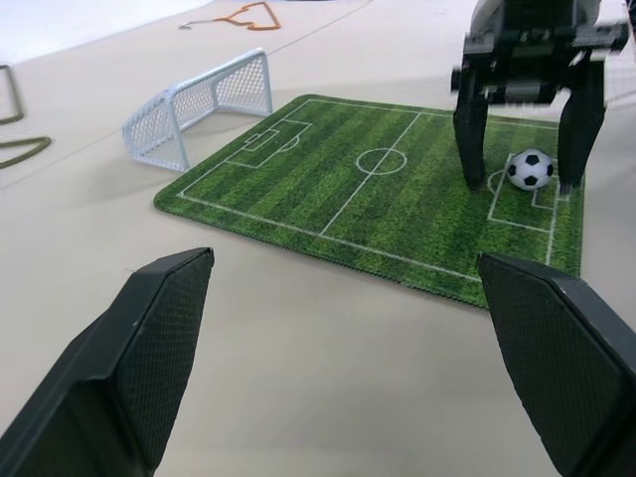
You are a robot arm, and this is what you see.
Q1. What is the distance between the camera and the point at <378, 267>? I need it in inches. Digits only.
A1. 7.2

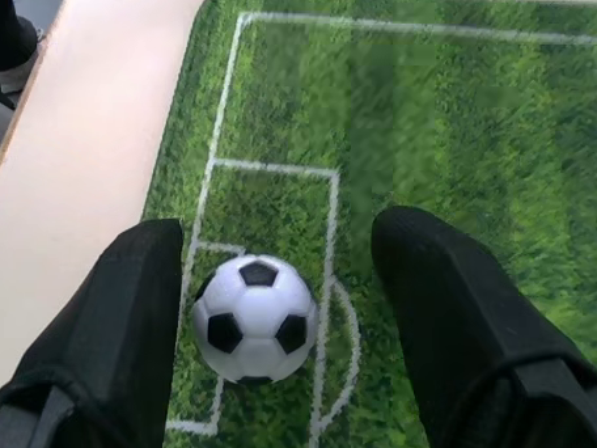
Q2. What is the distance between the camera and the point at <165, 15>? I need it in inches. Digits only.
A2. 5.6

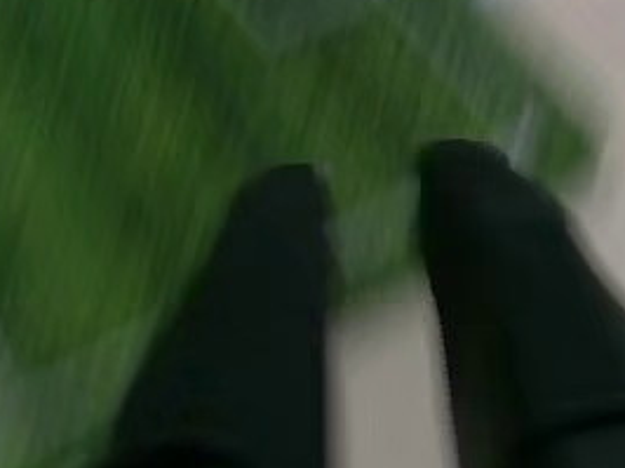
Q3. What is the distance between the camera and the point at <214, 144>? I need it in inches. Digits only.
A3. 7.1

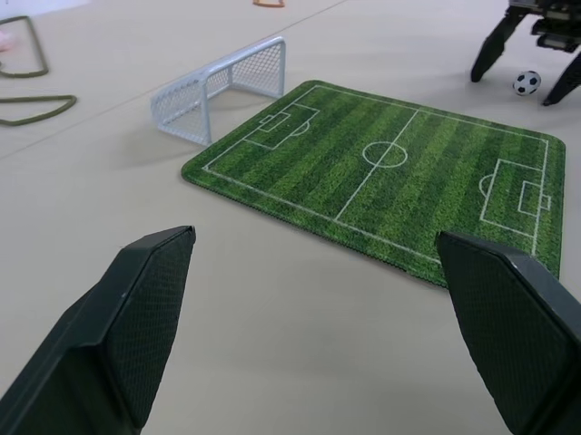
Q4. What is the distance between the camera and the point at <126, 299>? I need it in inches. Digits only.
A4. 2.5

